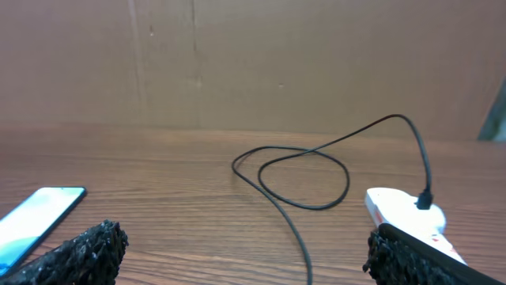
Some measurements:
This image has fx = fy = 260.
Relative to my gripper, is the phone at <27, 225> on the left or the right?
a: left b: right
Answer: a
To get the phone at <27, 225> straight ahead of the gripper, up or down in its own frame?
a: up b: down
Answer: b
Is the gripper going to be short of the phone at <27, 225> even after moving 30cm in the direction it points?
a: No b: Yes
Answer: a
